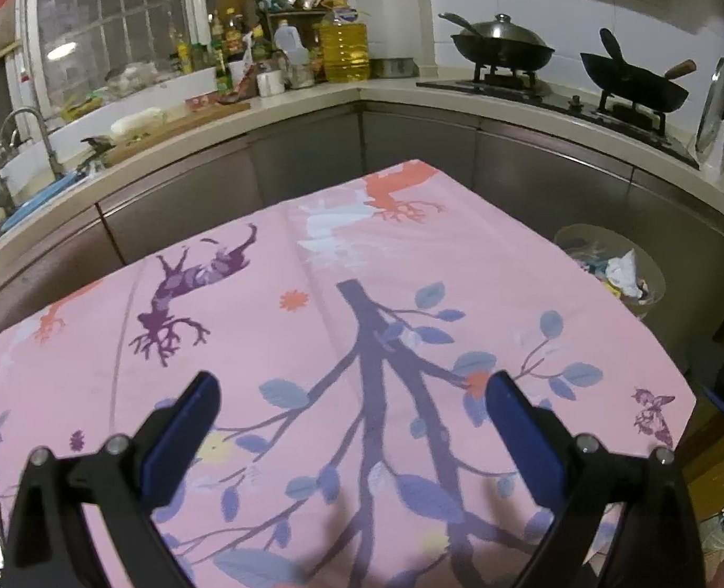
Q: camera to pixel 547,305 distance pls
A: around 312 mm
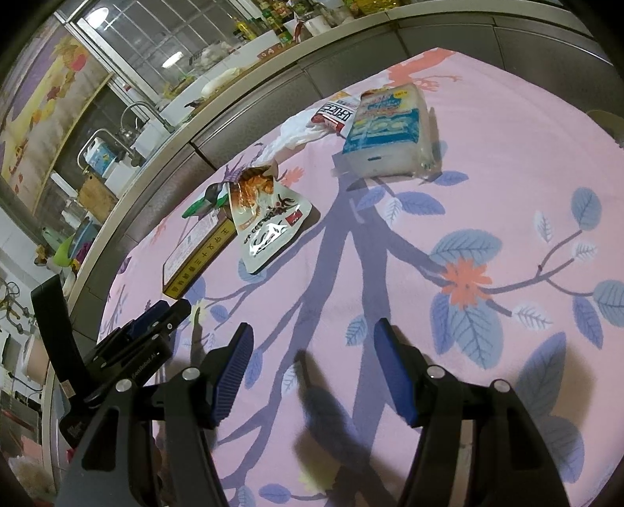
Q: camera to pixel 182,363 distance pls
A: around 196 mm
